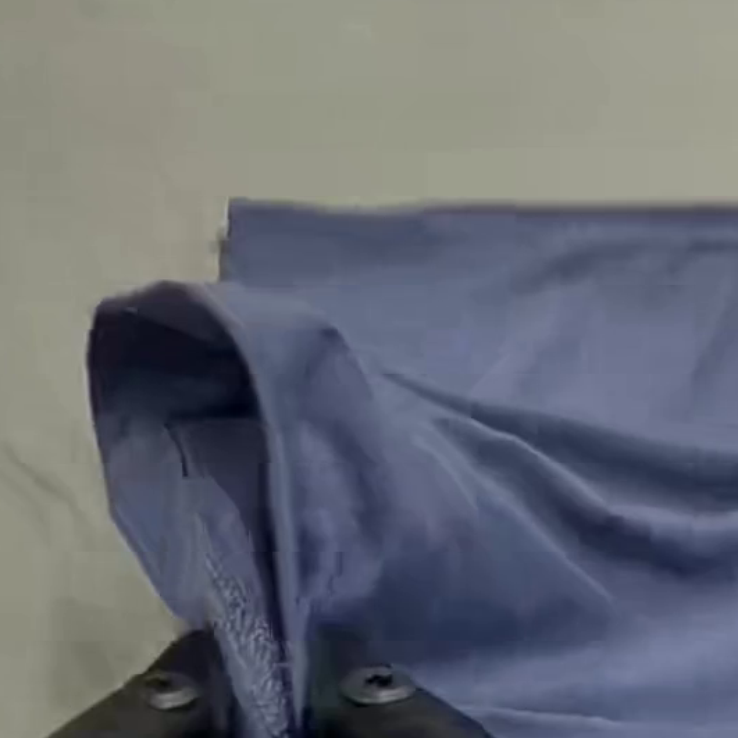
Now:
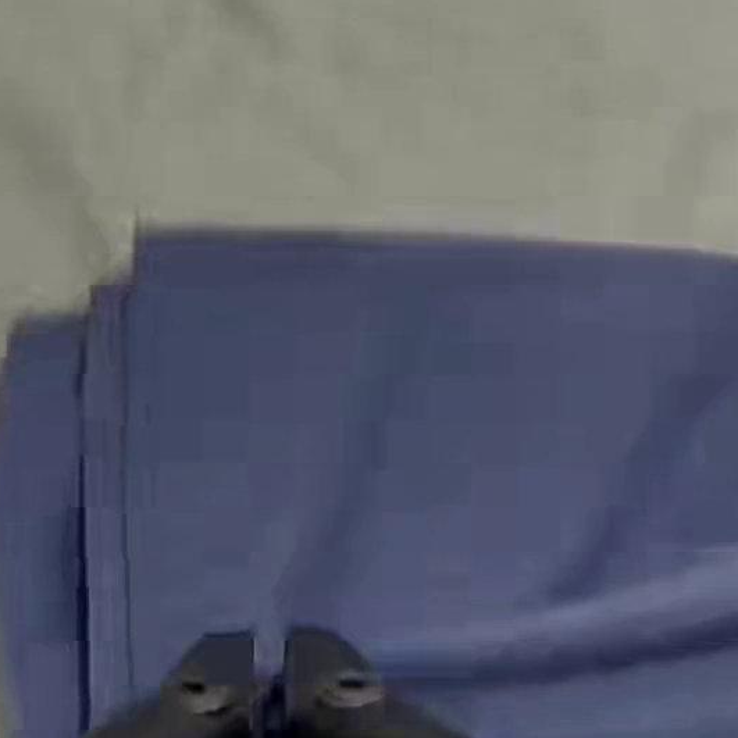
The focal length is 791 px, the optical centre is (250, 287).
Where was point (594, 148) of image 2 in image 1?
hidden
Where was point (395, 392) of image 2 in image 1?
out of view
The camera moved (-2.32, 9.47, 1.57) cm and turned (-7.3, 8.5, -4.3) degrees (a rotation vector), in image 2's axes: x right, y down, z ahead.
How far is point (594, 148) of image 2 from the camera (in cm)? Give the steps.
Match in image 1: hidden, so can't triangulate
Depth ≈ 28.3 cm
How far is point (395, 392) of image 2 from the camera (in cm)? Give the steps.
Match in image 1: out of view, so can't triangulate
Depth ≈ 18.4 cm
